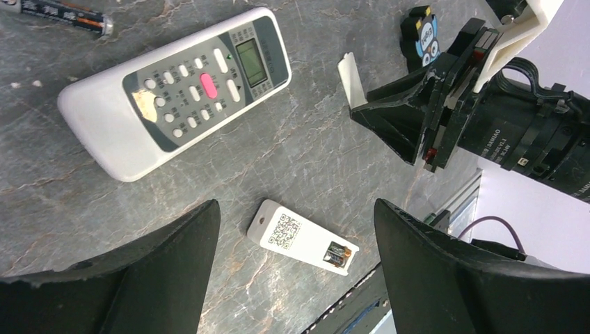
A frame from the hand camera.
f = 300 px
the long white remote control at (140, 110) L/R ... Left
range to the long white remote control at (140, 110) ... 15cm
